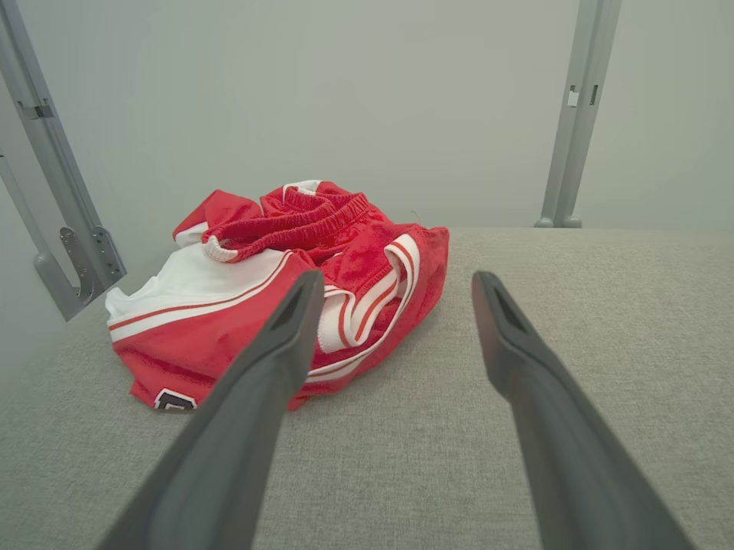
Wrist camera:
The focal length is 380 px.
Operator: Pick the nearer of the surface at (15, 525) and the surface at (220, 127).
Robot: The surface at (15, 525) is closest.
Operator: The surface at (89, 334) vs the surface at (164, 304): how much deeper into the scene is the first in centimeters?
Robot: 4.8 centimeters more distance.
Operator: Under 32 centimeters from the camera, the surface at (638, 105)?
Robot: Nope.
